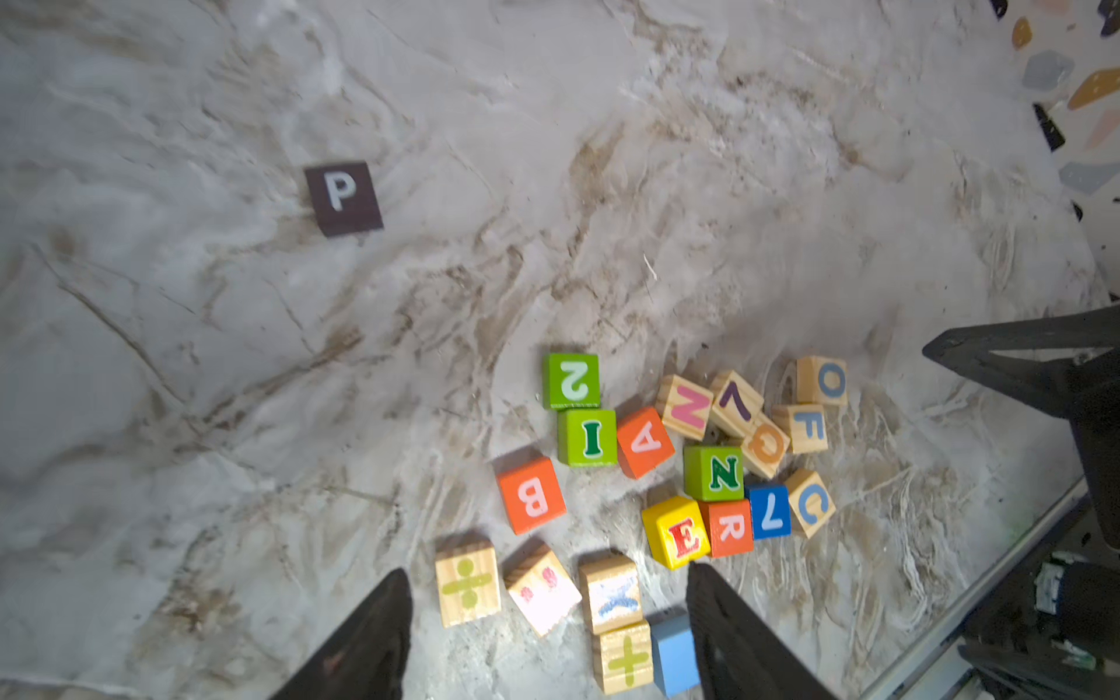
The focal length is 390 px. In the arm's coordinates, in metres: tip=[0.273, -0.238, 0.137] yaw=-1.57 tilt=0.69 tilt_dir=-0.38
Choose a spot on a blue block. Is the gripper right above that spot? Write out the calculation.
Blue block: at (772, 518)
Spot straight below the gripper: (486, 500)
Gap right in the picture: about 0.177 m
Gap up in the picture: about -0.016 m
Picture right, in the arm's axes = (cos(yaw), sin(yaw)) = (cos(-1.57), sin(-1.57)) = (0.001, -1.000)
Picture up, in the arm's axes = (-sin(yaw), cos(yaw)) = (1.000, 0.001)
Move = gap right * picture right + gap up * picture up = 0.177 * (0.001, -1.000) + (-0.016) * (1.000, 0.001) = (-0.016, -0.177) m
Target = tip + move = (0.273, -0.238) + (-0.016, -0.177) = (0.257, -0.415) m
Distance to move = sqrt((-0.016)^2 + (-0.177)^2) = 0.178 m
Lined up (within 0.02 m)? 0.178 >= 0.02, so no
